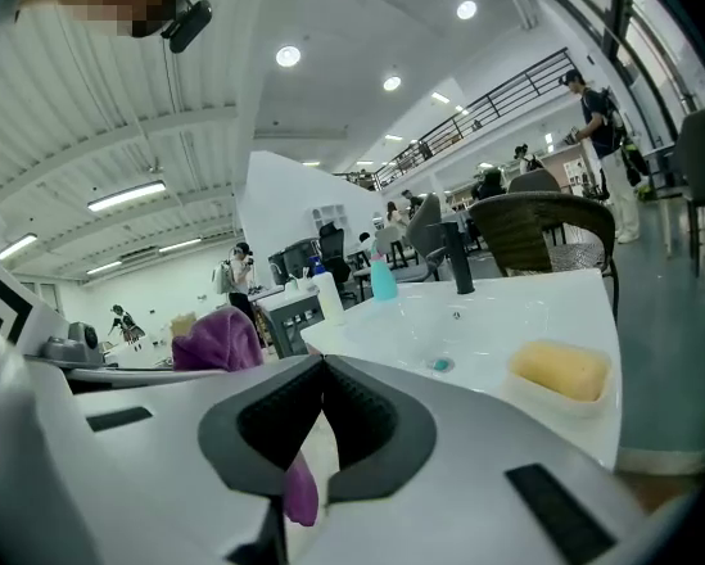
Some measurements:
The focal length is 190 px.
> Which has the lower depth value, the spot at (319, 292) or the spot at (176, 161)?
the spot at (319, 292)
> distance from the spot at (334, 245) to the spot at (218, 260)?
3.94 m
> What's the depth of the spot at (338, 269) in this frame?
2.48 m
> How far is the spot at (218, 260) from where the picture was taken?
4.54 m
> camera to the spot at (292, 265) distance pls
2.90 m
> Can you tell how far the spot at (334, 245) is from the camera?
2.57 m
